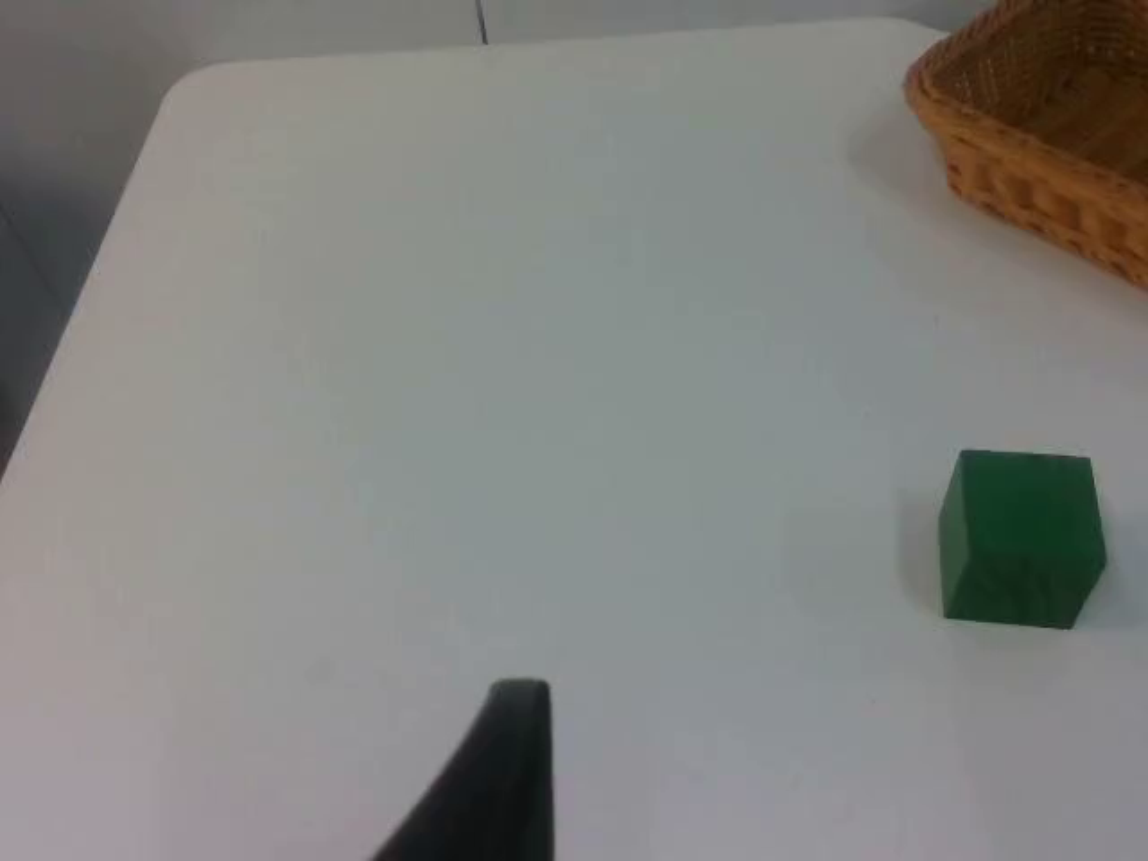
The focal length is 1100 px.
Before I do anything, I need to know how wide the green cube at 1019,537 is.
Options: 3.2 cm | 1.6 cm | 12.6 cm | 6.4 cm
6.4 cm
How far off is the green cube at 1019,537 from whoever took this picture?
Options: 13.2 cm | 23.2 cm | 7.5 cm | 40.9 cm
40.9 cm
